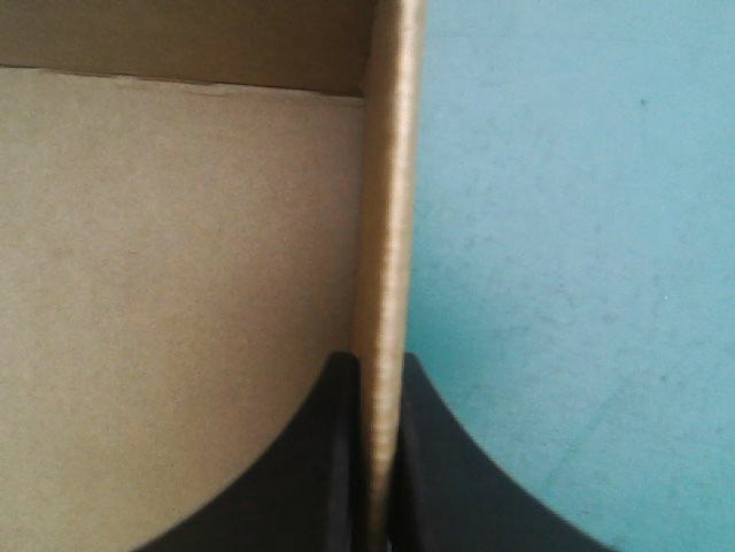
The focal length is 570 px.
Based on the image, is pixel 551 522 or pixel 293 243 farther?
pixel 293 243

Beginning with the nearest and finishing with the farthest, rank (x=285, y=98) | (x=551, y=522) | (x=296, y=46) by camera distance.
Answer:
(x=551, y=522), (x=296, y=46), (x=285, y=98)

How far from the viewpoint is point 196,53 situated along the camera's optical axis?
125 mm

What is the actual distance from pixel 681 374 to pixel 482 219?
75mm

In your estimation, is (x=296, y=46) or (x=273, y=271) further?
(x=273, y=271)

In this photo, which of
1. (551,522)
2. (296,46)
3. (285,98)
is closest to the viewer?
(551,522)

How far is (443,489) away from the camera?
7.3 centimetres

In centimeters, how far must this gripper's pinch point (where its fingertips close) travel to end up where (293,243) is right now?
5.2

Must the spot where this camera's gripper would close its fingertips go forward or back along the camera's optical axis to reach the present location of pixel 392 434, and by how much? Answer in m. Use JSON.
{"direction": "back", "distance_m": 0.034}

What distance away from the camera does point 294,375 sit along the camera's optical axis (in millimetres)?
160

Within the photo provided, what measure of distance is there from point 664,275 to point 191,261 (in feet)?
0.44

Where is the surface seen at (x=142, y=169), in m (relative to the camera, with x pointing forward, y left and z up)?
(0.152, 0.060, 0.021)

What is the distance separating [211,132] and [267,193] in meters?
0.02

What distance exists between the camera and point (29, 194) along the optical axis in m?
0.15

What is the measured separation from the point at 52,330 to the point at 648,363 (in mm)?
170

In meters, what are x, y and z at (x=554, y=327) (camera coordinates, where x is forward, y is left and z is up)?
(0.168, -0.055, -0.023)

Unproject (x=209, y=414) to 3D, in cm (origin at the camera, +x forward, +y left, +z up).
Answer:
(16.1, 4.4, -4.7)

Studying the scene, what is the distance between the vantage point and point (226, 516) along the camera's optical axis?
0.07m

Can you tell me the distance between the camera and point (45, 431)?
16.0 cm

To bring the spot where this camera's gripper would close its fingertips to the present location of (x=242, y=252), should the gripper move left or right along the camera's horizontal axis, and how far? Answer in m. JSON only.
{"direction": "left", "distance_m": 0.035}

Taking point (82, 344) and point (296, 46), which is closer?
point (296, 46)

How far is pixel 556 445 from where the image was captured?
0.17m

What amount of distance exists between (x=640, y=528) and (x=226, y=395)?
0.13 metres

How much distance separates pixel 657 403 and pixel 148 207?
0.513 ft

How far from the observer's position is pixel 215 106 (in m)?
0.15

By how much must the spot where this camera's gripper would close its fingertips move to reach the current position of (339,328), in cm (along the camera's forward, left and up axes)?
(3.5, 0.9, 1.0)

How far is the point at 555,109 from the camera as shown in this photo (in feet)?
0.54
